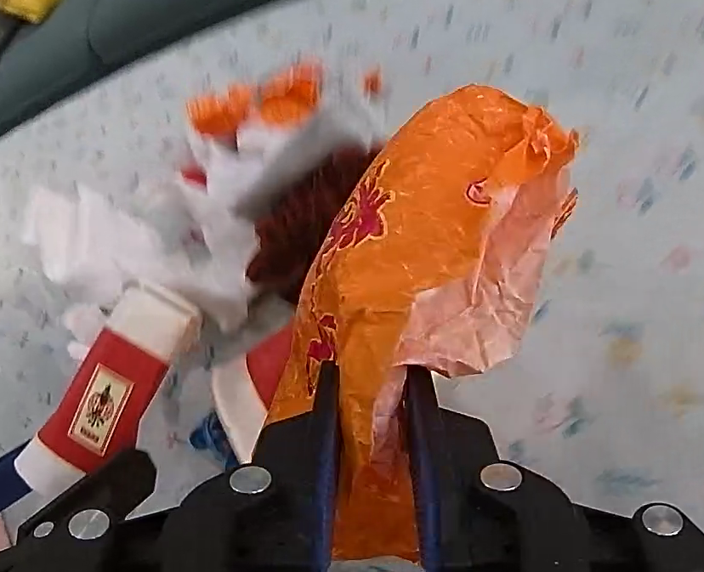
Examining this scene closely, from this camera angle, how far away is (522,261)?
0.12m

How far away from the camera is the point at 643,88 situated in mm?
238

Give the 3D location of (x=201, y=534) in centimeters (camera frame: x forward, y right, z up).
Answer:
(6.8, -2.2, -3.6)

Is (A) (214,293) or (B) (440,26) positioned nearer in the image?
(A) (214,293)

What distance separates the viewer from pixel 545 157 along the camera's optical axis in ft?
0.38

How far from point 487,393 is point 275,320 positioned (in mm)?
114

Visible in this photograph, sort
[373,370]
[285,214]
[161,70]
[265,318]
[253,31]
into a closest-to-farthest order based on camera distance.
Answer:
[373,370]
[285,214]
[265,318]
[253,31]
[161,70]

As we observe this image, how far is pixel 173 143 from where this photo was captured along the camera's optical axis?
0.40 meters

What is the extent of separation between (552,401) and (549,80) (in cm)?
17.9

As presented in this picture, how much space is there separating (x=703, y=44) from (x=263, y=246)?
272mm

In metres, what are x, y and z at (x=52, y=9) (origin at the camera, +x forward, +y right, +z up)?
(0.999, -0.738, 0.650)

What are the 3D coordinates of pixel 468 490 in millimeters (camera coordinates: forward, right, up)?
(79, 18, -33)

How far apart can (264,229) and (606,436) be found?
6.92 inches

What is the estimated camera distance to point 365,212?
0.13 m

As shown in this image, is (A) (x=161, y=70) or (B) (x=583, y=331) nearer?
(B) (x=583, y=331)

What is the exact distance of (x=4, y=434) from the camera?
0.34 meters

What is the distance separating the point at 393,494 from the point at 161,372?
3.45 inches

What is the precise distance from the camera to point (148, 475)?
6.09 inches

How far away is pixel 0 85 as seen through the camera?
1.03 m

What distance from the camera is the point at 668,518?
65 millimetres

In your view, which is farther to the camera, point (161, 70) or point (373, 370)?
point (161, 70)

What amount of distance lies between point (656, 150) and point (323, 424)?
21.9 centimetres

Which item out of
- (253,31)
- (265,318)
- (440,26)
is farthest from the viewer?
(253,31)
